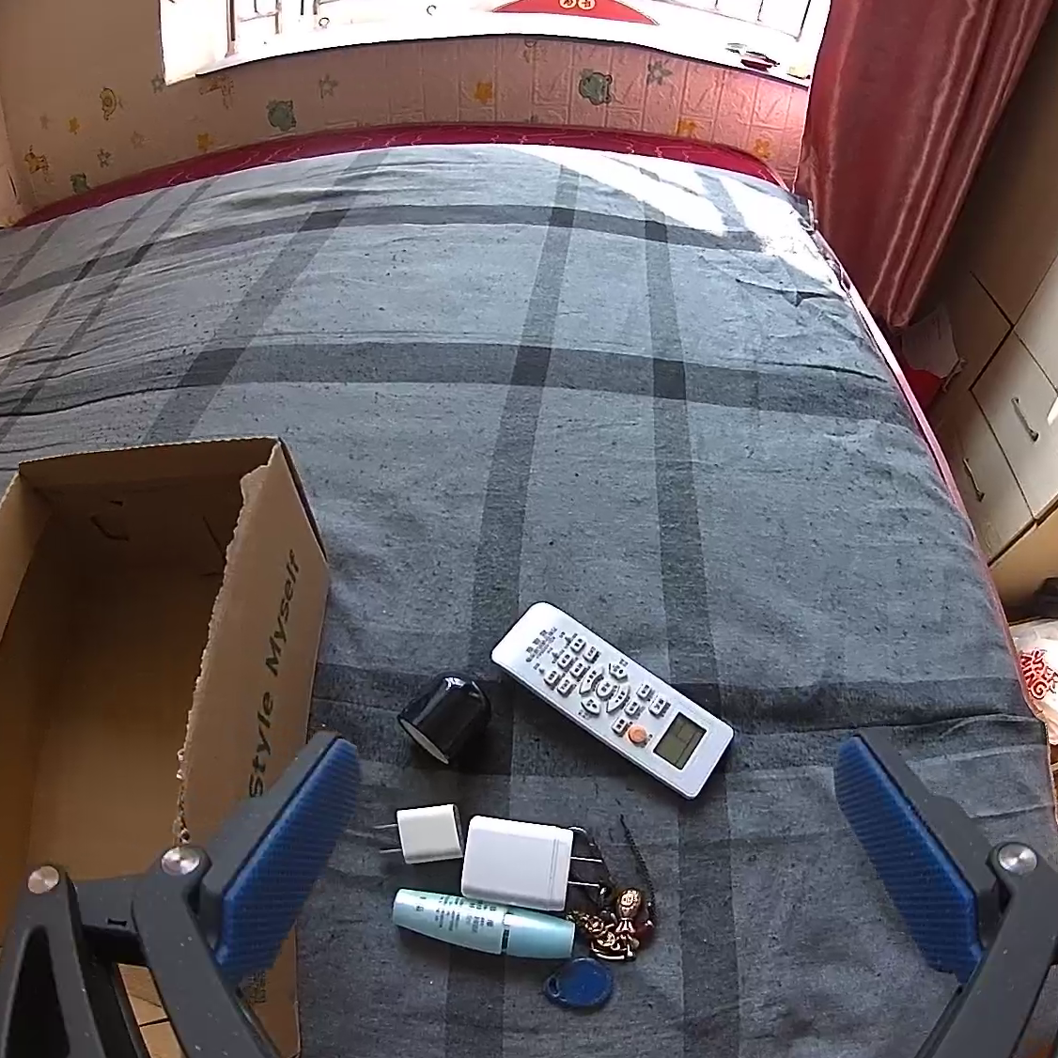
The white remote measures 4.6 cm across.
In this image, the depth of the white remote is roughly 30.2 cm.
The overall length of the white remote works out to 13.4 cm.
